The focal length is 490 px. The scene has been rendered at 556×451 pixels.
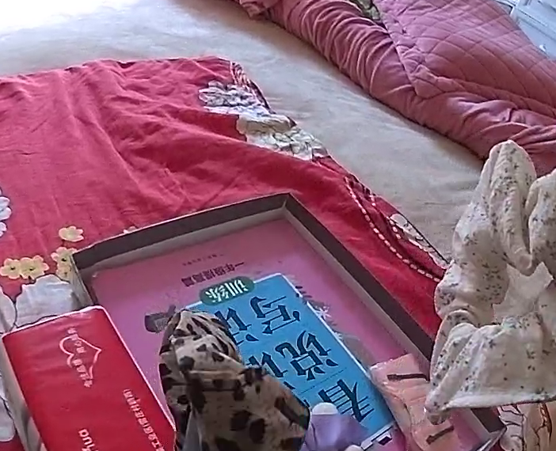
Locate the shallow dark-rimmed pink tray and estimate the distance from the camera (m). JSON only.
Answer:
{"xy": [409, 326], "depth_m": 0.397}

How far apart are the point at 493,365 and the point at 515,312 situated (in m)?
0.021

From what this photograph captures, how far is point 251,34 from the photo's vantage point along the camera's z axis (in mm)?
934

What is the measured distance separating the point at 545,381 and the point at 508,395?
1.2 cm

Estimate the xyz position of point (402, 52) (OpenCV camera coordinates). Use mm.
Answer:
(224, -314, 816)

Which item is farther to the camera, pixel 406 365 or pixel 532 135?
pixel 532 135

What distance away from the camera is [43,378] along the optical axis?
0.223 m

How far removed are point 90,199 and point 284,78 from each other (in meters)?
0.447

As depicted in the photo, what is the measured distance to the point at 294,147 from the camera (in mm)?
615

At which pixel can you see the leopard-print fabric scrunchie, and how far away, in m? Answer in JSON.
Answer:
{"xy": [231, 421], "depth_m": 0.080}

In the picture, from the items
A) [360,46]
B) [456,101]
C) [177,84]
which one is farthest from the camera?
[360,46]

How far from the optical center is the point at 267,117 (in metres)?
0.661

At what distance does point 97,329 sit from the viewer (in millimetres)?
258

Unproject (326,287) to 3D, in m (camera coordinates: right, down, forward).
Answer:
(0.044, 0.056, 0.437)

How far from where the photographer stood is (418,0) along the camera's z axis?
955 millimetres

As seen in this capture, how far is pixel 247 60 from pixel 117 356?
678mm

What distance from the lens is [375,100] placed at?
0.819m

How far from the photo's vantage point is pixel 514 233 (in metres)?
0.144

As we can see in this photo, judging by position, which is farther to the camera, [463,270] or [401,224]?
[401,224]
